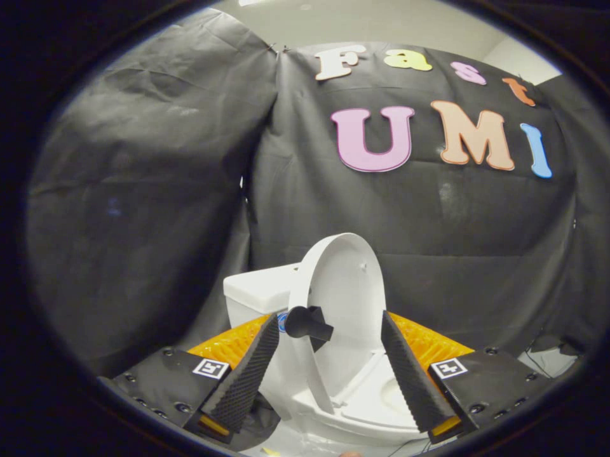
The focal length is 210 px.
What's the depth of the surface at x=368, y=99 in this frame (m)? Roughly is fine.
About 0.63 m from the camera.
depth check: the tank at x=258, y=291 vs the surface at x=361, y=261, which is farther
The surface at x=361, y=261, it's more distant.
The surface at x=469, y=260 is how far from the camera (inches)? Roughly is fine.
Looks like 21 in.
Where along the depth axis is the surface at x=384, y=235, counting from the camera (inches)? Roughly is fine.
Somewhere near 26 in.
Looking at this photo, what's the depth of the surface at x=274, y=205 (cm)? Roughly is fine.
About 74 cm from the camera.
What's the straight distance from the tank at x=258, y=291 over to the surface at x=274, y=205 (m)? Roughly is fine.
approx 0.51 m
